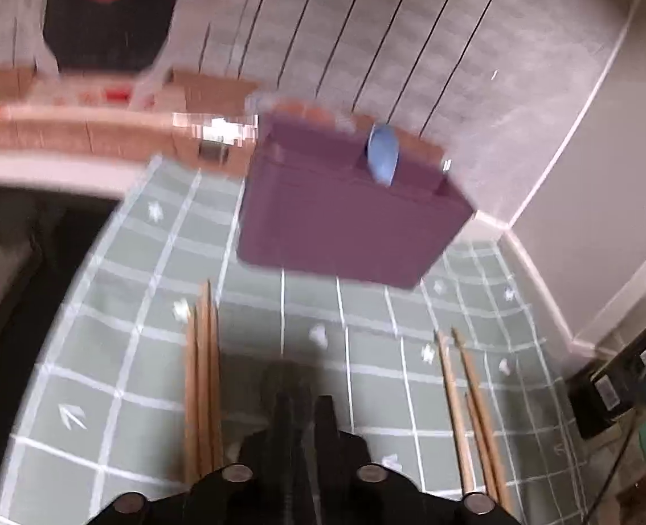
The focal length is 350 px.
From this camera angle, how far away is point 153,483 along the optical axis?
0.140m

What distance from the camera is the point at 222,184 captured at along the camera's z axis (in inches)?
14.11

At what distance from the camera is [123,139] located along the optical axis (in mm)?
325

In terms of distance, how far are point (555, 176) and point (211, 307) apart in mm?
438

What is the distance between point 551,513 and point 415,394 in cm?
17.8

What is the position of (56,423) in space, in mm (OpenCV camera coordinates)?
(-144, 82, 132)

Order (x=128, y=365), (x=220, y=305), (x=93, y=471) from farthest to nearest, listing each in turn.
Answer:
(x=220, y=305) → (x=128, y=365) → (x=93, y=471)

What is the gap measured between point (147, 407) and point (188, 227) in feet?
0.556

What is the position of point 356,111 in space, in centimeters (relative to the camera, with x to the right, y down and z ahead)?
(3.7, -16.2, 34.8)

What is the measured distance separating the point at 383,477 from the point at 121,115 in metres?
0.399

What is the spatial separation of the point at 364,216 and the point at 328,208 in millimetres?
29

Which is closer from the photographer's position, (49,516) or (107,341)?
(49,516)

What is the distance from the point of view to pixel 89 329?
0.605 ft

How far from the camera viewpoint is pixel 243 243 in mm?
279

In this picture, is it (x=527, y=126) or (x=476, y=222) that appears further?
(x=476, y=222)

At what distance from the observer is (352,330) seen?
0.274 metres

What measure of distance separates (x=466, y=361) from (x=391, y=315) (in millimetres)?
83

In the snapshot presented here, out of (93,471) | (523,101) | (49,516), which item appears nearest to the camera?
(49,516)

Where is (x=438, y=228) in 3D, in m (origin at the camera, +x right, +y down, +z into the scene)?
(0.098, -0.031, 0.287)

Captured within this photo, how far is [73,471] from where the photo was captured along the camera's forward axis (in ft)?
0.398

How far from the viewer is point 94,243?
0.239m

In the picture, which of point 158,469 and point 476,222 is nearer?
point 158,469

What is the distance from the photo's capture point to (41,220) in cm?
23.5
